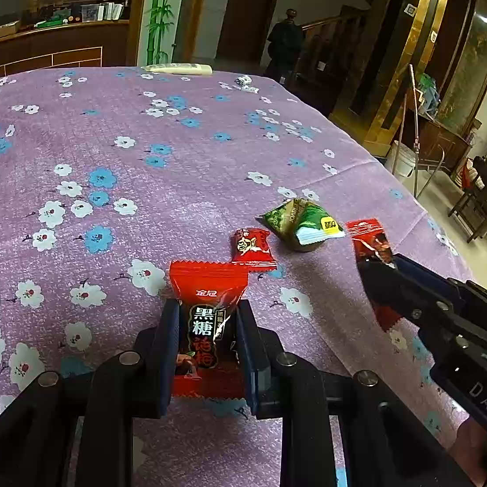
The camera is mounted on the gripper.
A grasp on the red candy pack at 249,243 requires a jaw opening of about 1.0 inches.
